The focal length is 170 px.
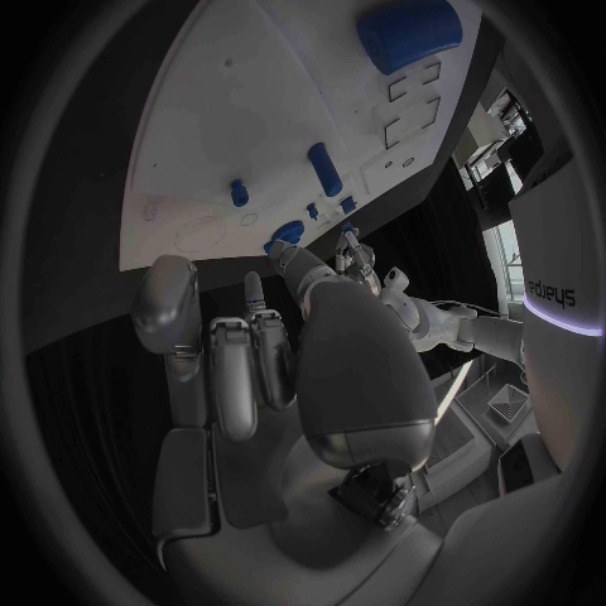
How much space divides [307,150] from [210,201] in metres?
0.09

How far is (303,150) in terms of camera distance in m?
0.12

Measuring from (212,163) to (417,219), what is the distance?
1446 millimetres

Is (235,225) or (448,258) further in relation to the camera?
(448,258)

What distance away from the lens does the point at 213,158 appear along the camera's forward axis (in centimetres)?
8.7

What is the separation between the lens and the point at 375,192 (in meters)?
0.29

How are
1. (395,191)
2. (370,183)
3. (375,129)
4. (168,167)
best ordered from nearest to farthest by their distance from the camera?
(168,167), (375,129), (370,183), (395,191)

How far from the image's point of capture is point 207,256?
222mm

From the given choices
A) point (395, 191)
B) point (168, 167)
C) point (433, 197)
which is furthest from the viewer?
point (433, 197)

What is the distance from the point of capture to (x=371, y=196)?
30.2 cm

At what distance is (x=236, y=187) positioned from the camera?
114 mm

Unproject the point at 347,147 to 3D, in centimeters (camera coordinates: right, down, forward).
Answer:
(5.4, -13.5, 15.1)

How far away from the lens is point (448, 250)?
980mm

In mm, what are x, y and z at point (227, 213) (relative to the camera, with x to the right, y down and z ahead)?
(-76, -77, 165)

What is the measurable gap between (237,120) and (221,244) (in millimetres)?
158

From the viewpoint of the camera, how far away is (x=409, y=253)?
1.17 meters

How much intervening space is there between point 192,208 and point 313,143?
11.6 cm

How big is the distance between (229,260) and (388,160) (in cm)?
28.5

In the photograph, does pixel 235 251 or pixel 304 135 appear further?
pixel 235 251

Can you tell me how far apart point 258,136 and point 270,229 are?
0.531 ft

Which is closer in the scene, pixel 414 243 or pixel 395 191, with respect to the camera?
pixel 395 191

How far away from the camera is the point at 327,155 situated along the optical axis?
4.75 inches

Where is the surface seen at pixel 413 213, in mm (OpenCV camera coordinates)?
(886, -546, 1068)
